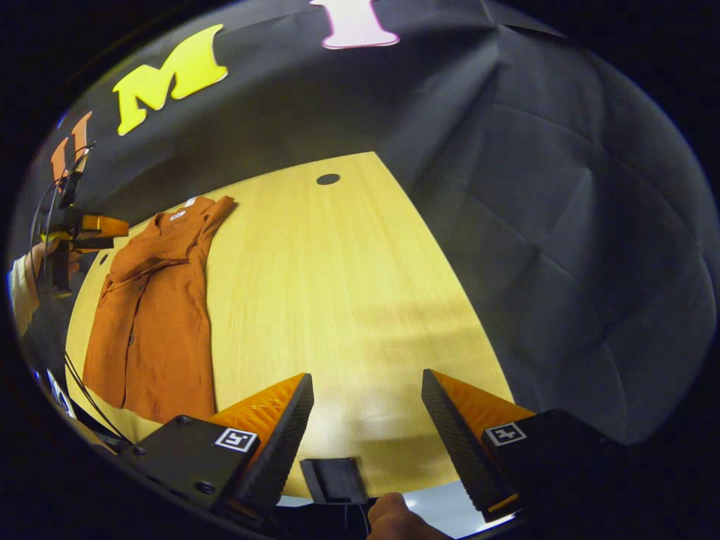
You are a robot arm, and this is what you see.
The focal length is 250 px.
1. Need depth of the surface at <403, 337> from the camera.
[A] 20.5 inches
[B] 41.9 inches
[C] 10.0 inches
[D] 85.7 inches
C
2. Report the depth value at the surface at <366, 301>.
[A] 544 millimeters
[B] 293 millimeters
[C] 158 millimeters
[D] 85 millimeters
B
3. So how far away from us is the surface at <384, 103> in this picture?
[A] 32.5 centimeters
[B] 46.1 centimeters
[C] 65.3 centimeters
B
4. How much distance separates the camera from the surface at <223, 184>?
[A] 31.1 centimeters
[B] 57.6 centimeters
B
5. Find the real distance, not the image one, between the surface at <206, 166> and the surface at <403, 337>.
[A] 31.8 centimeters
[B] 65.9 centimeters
B
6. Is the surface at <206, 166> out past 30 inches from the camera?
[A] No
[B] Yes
A
